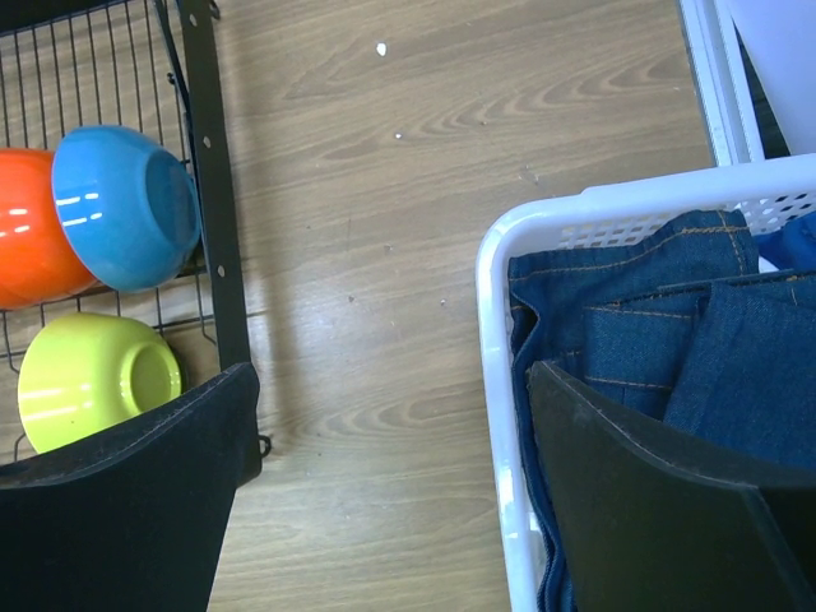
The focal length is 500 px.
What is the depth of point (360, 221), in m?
0.394
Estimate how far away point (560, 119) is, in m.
0.375
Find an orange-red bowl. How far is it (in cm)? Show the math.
Pixel: (41, 268)
Endpoints: (47, 152), (47, 300)
Apparent span = 300 - 152 = 148 px
Actual span ≈ 10.3 cm
Depth = focal length × actual span / apparent span = 500 × 10.3 / 148 = 34.8 cm
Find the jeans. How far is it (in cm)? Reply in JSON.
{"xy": [701, 245], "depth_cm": 26.0}
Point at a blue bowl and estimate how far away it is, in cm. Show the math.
Pixel: (125, 198)
Endpoints: (107, 126), (147, 287)
Apparent span = √((147 - 107)² + (287 - 126)²) = 166 px
Actual span ≈ 10.7 cm
Depth = focal length × actual span / apparent span = 500 × 10.7 / 166 = 32.2 cm
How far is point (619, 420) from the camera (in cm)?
9.5
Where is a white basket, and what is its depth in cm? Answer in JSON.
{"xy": [610, 216], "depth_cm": 26.8}
